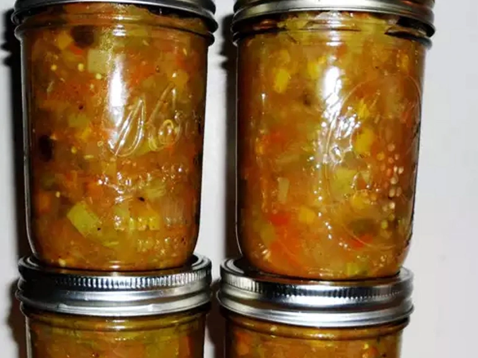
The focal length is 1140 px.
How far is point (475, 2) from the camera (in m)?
0.61
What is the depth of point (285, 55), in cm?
50.5
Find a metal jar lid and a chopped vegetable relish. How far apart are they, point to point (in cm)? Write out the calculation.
Metal jar lid: pixel (315, 298), depth ≈ 50.7 cm
Chopped vegetable relish: pixel (327, 143), depth ≈ 50.1 cm
Difference across the image ≈ 6.9 cm
Depth difference = 50.7 − 50.1 = 0.6 cm
Distance = √(difference across the image² + depth difference²) = √(6.9² + 0.6²) = 6.9 cm
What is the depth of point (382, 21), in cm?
49.9
